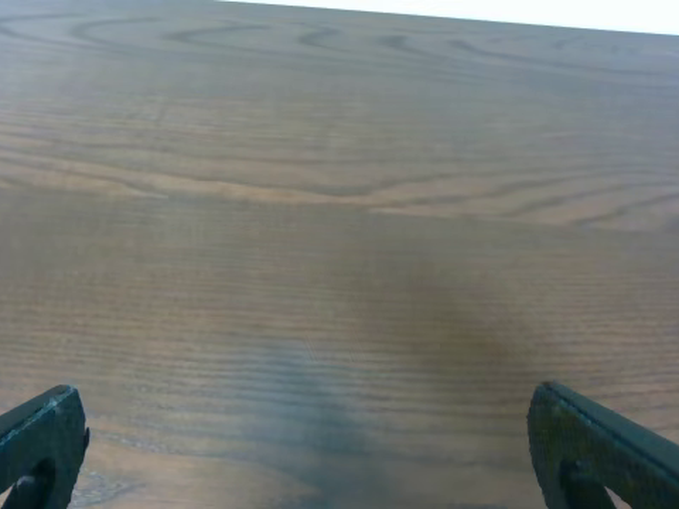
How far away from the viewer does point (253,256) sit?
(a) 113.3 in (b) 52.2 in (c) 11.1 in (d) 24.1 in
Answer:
(c)
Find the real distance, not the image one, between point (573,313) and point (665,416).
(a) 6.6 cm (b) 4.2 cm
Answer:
(a)
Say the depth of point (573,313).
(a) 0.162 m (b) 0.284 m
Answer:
(b)
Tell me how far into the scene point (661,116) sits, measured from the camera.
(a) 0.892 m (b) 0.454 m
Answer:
(b)
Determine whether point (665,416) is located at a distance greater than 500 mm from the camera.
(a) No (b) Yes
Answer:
(a)
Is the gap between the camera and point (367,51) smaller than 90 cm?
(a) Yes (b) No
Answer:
(a)
